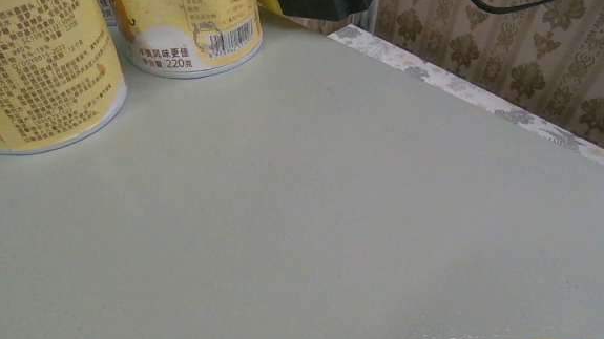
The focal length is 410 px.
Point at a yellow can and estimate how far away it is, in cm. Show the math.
Pixel: (188, 17)
Edges: (117, 20), (258, 20)
Size in pixels = 258 - 117 = 141 px
Real size ≈ 6.7 cm
Depth = focal length · real size / size in pixels = 410 · 6.7 / 141 = 19.5 cm
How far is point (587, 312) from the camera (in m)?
0.13
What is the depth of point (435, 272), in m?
0.14
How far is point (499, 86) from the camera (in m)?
0.83
